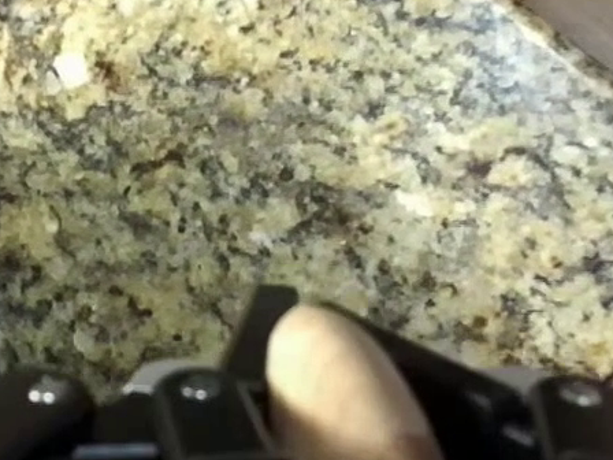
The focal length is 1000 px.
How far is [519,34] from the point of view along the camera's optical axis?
37.6cm

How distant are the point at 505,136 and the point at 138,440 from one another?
268 millimetres

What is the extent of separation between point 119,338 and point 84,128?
84 millimetres

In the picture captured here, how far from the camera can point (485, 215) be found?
358 millimetres

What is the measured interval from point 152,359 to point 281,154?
23.5cm

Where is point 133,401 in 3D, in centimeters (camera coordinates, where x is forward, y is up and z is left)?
(12.5, -2.2, 2.2)

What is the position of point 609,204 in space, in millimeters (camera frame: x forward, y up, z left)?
(357, 8, -97)

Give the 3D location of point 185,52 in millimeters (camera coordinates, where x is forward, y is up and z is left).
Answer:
(382, 68, 46)

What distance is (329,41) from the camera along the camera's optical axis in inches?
14.94

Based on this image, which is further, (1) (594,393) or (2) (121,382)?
(2) (121,382)

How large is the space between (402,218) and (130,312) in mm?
101

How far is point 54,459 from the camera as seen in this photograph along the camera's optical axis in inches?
4.57

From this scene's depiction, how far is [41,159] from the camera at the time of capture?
0.374 m

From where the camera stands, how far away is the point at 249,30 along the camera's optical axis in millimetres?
383

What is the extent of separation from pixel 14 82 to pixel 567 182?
0.205 m

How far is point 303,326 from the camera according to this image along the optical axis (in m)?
0.143

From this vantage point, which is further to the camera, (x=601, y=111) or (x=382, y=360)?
(x=601, y=111)

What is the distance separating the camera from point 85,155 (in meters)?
0.373

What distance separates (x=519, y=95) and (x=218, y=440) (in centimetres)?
27.8

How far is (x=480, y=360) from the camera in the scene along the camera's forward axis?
34.4 cm

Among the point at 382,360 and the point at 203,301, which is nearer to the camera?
the point at 382,360
